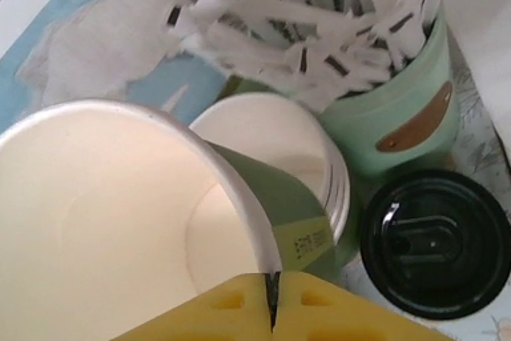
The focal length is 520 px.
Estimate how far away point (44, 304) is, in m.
0.142
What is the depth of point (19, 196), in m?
0.131
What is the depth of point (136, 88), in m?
0.250
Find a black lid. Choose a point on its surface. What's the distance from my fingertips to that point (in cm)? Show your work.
Where the fingertips would meet: at (271, 300), depth ≈ 9.3 cm
Black lid: at (437, 235), depth ≈ 33.8 cm
Forward = object depth − fingertip depth = 33.8 − 9.3 = 24.5 cm
Right of the fingertips ≈ 11.1 cm
Down from the fingertips ≈ 5.1 cm
Straight-line distance = √(forward² + right² + down²) = √(24.5² + 11.1² + 5.1²) = 27.4 cm
